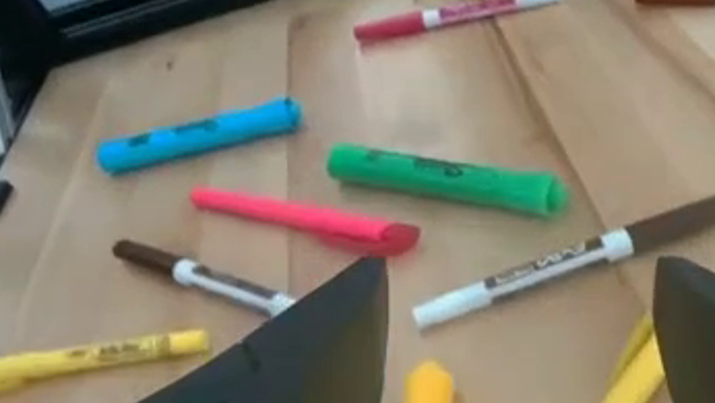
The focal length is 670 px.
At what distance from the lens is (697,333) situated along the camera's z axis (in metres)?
0.085

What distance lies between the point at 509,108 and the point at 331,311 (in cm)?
27.8

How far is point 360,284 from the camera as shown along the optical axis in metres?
0.094

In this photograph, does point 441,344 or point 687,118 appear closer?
point 441,344

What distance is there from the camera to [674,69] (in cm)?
32.3

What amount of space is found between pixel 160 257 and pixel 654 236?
0.734ft

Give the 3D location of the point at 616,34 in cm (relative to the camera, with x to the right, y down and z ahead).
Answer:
(14.8, -9.5, 36.1)

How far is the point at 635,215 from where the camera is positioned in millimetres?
267

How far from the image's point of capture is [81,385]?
12.02 inches

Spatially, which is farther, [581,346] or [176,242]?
[176,242]

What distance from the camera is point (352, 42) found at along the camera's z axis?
44.4cm

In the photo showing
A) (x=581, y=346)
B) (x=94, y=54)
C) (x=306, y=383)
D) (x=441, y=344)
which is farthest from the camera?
(x=94, y=54)

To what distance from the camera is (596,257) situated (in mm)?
250

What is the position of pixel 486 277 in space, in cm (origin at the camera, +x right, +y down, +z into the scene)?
(5.4, 3.1, 27.2)

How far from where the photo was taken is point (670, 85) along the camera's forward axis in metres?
0.316

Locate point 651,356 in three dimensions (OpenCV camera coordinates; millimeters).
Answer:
(98, 52, 214)

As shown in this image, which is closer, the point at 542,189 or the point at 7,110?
the point at 542,189

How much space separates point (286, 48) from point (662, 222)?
0.297 metres

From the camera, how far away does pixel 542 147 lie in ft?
1.033

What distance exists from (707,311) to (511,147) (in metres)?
0.246

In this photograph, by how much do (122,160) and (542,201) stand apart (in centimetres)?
24.8

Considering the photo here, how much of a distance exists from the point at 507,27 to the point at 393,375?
0.238 m

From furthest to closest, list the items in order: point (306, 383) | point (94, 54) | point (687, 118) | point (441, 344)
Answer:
1. point (94, 54)
2. point (687, 118)
3. point (441, 344)
4. point (306, 383)
